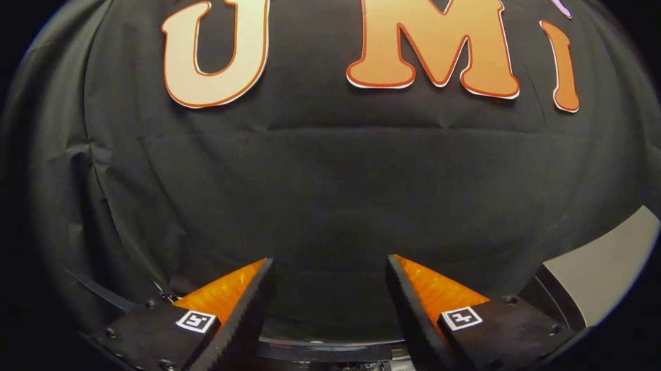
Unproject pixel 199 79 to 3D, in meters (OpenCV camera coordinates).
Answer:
(-0.280, -0.251, 0.385)

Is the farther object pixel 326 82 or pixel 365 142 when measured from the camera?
pixel 365 142

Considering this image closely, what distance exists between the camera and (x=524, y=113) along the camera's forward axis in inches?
13.64

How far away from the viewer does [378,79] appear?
1.172 ft

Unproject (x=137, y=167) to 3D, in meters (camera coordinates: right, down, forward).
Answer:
(-0.559, -0.047, 0.499)

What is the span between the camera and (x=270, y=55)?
0.354m

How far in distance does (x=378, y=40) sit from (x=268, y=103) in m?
0.241

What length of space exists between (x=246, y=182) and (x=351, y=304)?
0.518m

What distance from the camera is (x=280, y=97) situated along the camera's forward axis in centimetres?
39.1

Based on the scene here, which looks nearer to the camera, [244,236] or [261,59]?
[261,59]

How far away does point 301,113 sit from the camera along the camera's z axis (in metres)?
0.401

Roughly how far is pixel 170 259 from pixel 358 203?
2.278ft

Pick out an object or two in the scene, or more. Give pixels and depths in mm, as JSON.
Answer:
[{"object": "black cloth wall", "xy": [326, 191], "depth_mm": 467}]

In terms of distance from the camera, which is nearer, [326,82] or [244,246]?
[326,82]

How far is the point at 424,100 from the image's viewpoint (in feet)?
1.202

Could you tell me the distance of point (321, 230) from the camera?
513 millimetres

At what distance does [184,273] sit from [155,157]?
50.0 cm

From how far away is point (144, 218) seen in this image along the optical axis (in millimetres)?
549
